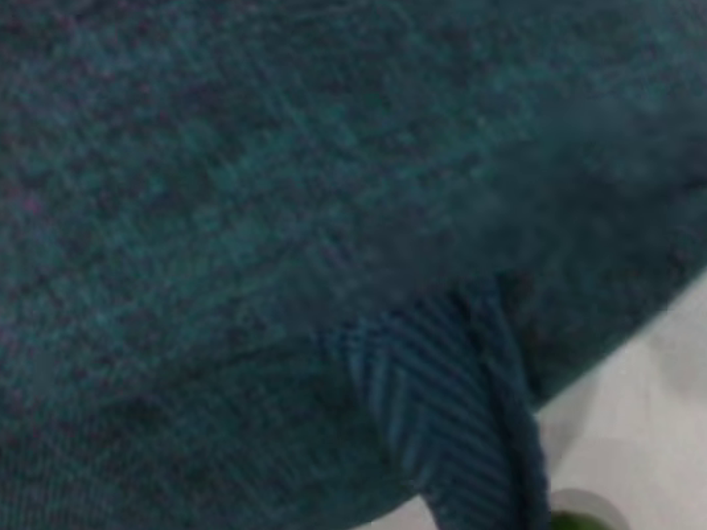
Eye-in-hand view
Prompt: how far away is the spot at (675, 399) from the camera in this shot
Give it in millimetres. Roughly is fine. Use a full sentence.
Response: In this image, the depth of the spot at (675, 399) is roughly 240 mm.

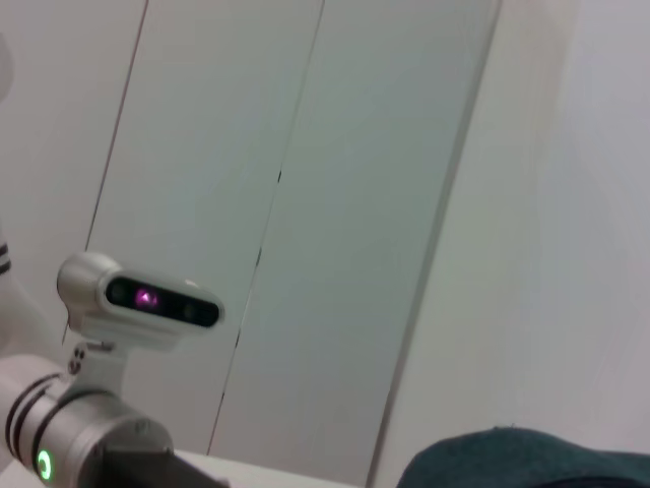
Prompt: how far away is the spot at (22, 70) from the camera in this shot
Give it in millimetres. Roughly is fine. Use a full sentence.
Response: In this image, the depth of the spot at (22, 70) is roughly 1062 mm.

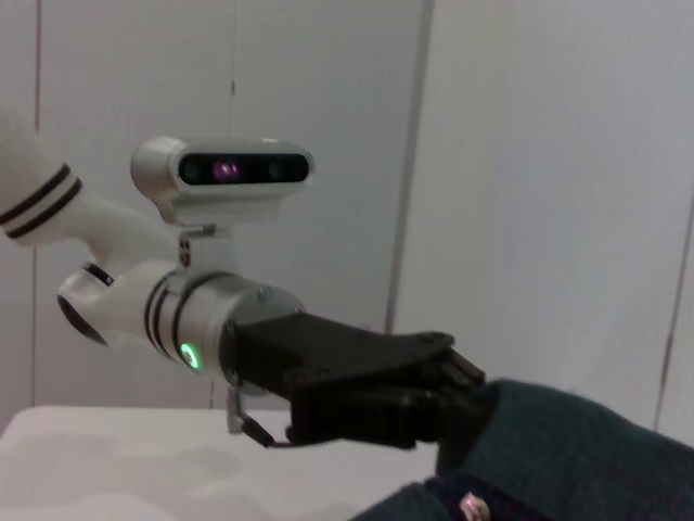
Prompt: how far away is the spot at (347, 177) from the camera in this shot
Give it in millimetres. Roughly is fine. Use a full sentence.
Response: In this image, the depth of the spot at (347, 177) is roughly 1133 mm.

